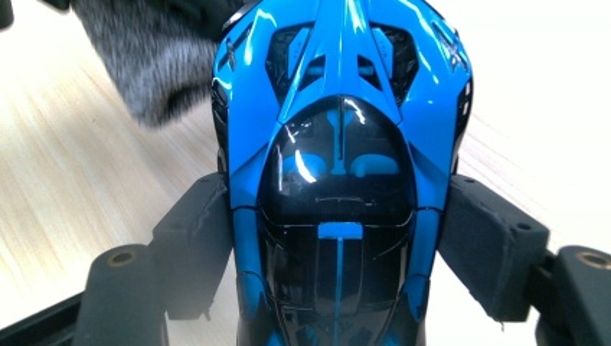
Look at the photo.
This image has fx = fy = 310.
The range from the camera to the blue toy car near <339, 179> is 0.074 m.
The distance separating point <309, 247> and the blue toy car near <339, 179> is roughly 0.018 m.
The camera sees point <55, 71> at a depth of 0.268 m.
From point <412, 237> to point <43, 142> it is 0.280 m.
Relative to the camera, point <412, 237> sits at a depth of 0.079 m.
Point <55, 71> and point <389, 91> are 0.315 m apart.
Comparing how far point <287, 100> and point <43, 142> are from the camera, the nearer is point <287, 100>.
Point <67, 255> appears at a camera distance of 0.198 m.
